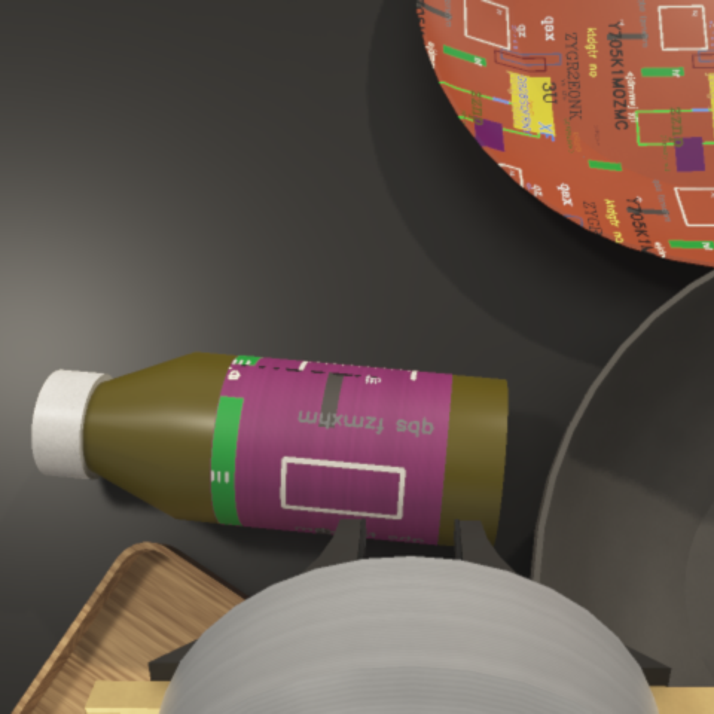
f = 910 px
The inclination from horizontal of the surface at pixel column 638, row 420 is 43 degrees.
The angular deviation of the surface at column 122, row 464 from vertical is 46 degrees.
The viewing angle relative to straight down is 14 degrees.
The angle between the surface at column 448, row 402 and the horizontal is 32 degrees.
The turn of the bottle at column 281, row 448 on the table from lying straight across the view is 6 degrees.
